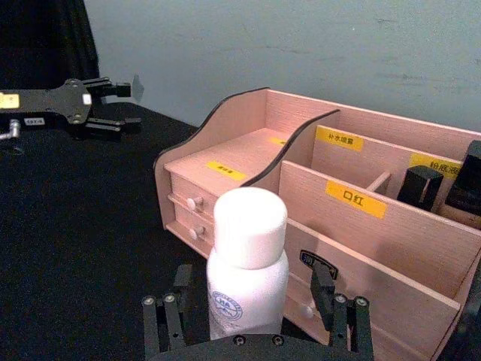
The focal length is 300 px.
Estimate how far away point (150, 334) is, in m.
0.120
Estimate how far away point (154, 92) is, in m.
0.760
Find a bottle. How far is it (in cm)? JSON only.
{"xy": [248, 266], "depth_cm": 14.0}
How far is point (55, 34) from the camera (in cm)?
82.6
